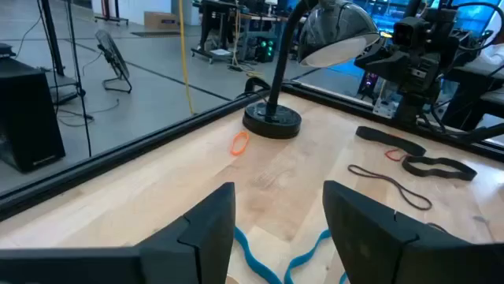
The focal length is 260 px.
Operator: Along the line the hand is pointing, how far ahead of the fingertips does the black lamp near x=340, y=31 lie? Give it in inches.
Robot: 12.4
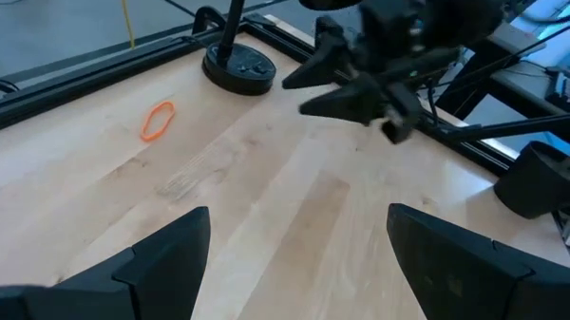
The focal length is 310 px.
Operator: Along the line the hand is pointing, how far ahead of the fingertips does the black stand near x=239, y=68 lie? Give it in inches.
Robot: 17.1
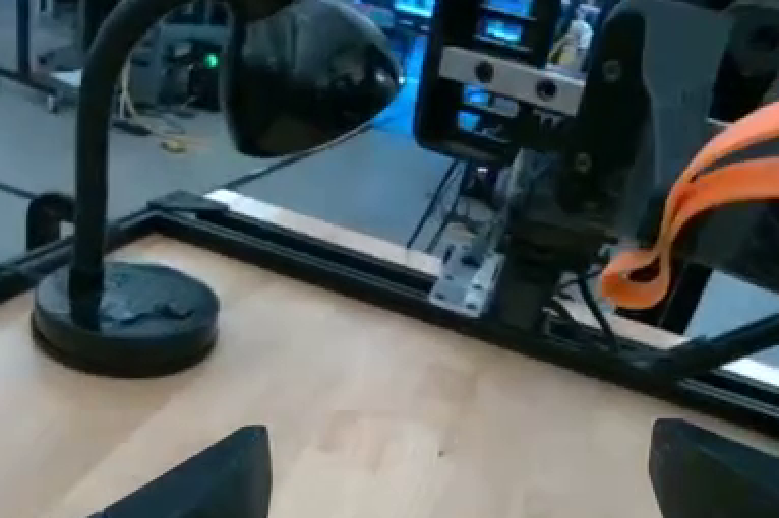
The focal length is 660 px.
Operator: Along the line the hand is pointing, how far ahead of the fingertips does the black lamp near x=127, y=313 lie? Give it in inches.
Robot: 13.0
